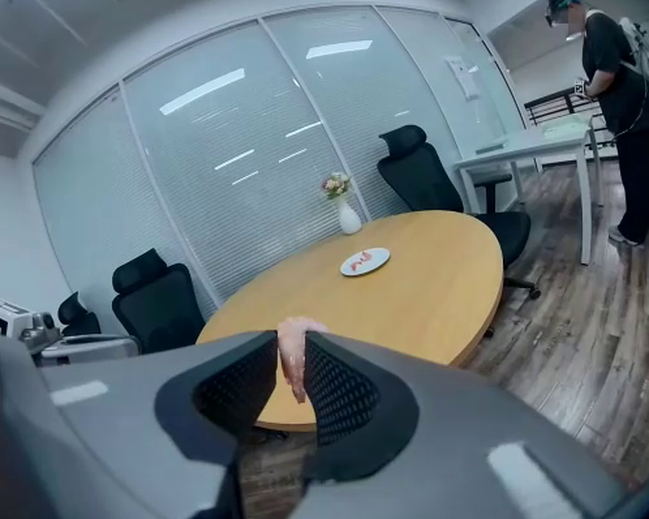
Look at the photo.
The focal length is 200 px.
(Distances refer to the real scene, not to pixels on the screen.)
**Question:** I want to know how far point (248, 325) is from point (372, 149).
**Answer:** 1256 mm

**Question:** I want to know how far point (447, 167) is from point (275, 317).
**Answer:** 1688 mm

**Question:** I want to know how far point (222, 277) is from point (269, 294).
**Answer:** 585 mm

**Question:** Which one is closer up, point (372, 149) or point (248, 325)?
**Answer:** point (248, 325)

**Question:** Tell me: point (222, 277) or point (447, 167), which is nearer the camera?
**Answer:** point (222, 277)

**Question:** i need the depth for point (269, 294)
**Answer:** 703 mm

